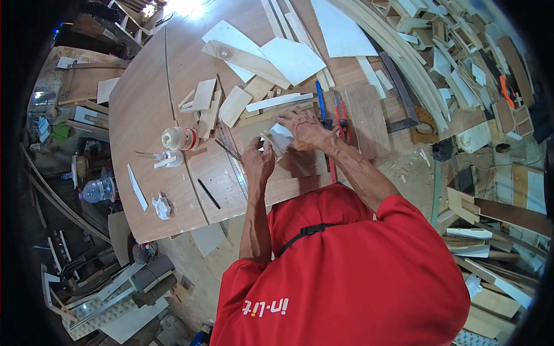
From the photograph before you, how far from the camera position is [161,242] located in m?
1.775

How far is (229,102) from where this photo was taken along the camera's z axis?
53.8 centimetres

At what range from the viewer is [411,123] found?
1.325ft

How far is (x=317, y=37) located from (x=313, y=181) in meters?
0.490

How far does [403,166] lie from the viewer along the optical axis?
3.768ft

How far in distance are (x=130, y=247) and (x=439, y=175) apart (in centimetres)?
364.1

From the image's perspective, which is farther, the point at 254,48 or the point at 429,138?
the point at 254,48

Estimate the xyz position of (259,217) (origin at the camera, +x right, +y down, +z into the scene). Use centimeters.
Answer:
(-6.0, 8.5, 38.8)

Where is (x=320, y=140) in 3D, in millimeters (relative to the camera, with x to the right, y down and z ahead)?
(75, -85, 381)

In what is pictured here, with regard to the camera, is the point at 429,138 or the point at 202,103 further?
the point at 202,103

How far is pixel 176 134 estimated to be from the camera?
477 millimetres

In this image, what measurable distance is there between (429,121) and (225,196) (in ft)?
2.371

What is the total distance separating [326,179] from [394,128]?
260 millimetres

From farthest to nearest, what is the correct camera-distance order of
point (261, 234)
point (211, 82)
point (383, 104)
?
point (211, 82)
point (383, 104)
point (261, 234)

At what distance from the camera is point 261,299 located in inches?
8.16

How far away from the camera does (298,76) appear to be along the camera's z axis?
0.459 metres

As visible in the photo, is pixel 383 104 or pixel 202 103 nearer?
pixel 383 104

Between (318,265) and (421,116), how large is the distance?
0.511 metres

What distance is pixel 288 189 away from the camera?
54.4 centimetres

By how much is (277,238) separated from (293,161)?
0.719 feet

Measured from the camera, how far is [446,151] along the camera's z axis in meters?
0.975

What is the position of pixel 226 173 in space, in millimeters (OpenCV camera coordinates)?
(-207, -21, 584)

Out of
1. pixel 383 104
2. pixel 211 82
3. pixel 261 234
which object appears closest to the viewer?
pixel 261 234
